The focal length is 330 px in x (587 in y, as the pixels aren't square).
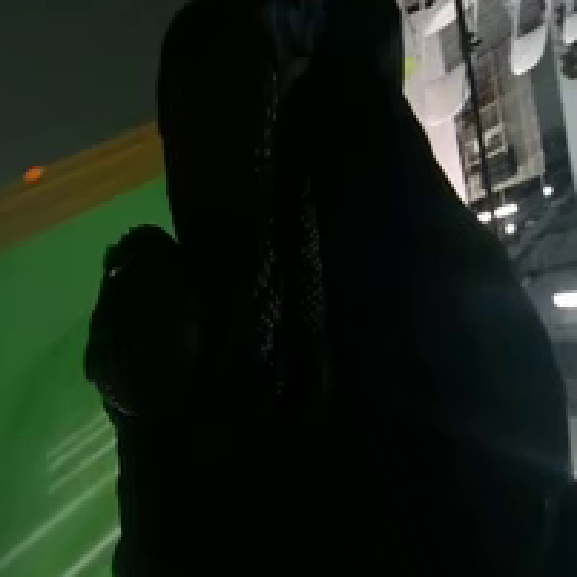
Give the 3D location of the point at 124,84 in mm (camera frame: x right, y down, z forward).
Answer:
(-125, -88, 242)

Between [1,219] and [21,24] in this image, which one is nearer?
[21,24]

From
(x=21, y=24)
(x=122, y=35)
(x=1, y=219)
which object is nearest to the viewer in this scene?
(x=21, y=24)

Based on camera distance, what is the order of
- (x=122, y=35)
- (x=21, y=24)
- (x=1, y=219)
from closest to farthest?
(x=21, y=24) → (x=122, y=35) → (x=1, y=219)

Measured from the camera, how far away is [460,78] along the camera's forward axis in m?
2.108

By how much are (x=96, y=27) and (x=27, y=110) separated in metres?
0.064

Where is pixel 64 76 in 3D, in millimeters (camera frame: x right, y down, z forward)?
(-144, -77, 202)

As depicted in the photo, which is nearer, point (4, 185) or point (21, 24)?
point (21, 24)

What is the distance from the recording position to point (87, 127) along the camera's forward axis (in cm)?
25.6

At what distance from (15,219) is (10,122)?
5.12 inches

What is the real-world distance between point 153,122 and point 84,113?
7.0 centimetres

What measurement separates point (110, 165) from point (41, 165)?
0.067 meters

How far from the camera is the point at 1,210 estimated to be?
27.7 cm

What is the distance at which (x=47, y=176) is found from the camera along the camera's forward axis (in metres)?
0.276

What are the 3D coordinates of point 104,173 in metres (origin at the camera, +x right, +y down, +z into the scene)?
(-0.190, -0.067, 0.327)

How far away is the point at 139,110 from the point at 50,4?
117 mm

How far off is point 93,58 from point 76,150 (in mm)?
86

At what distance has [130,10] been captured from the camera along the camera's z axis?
19.4 centimetres

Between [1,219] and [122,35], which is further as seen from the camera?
[1,219]

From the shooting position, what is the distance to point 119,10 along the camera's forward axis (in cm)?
18.9

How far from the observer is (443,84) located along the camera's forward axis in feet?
7.019

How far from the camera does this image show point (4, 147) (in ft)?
0.720

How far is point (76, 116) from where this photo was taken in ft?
0.778
